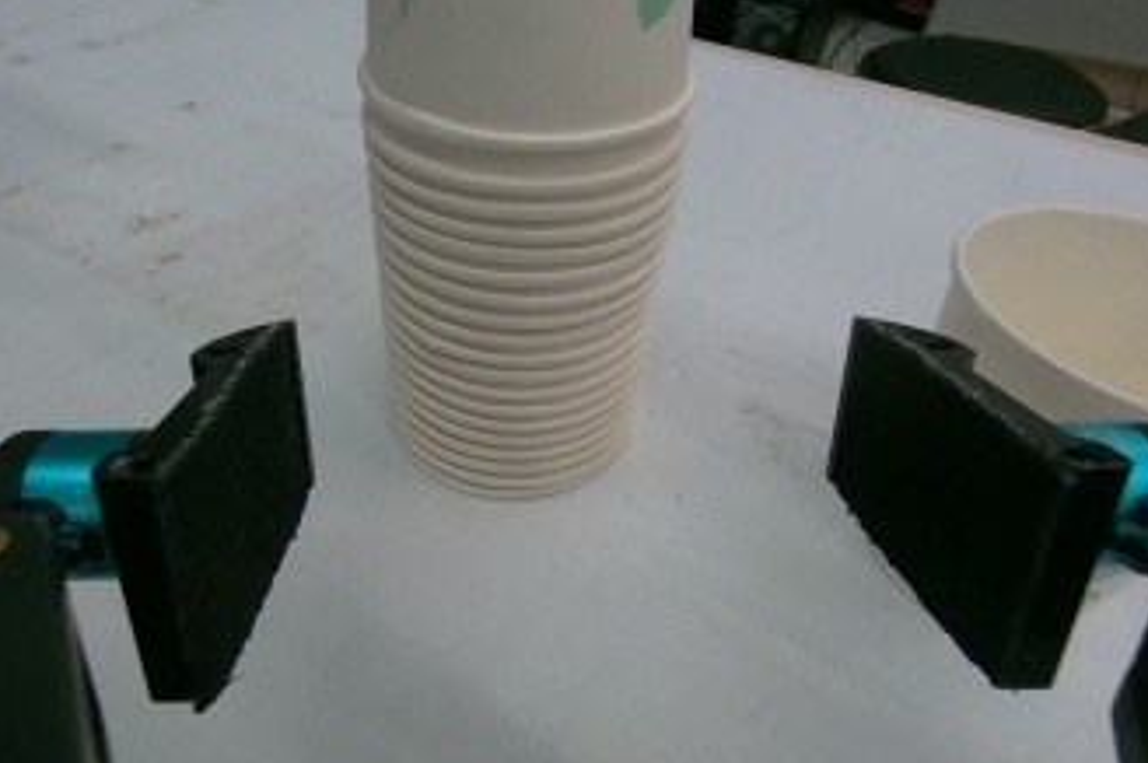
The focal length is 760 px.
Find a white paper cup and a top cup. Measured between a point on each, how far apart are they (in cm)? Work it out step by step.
White paper cup: pixel (1100, 299), depth ≈ 17.5 cm
Top cup: pixel (558, 64), depth ≈ 13.2 cm
Difference across the image ≈ 13.3 cm
Depth difference = 17.5 − 13.2 = 4.3 cm
Straight-line distance = √(difference across the image² + depth difference²) = √(13.3² + 4.3²) = 14.0 cm
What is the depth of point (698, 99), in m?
0.409
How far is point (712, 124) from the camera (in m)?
0.385
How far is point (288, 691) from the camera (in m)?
0.167
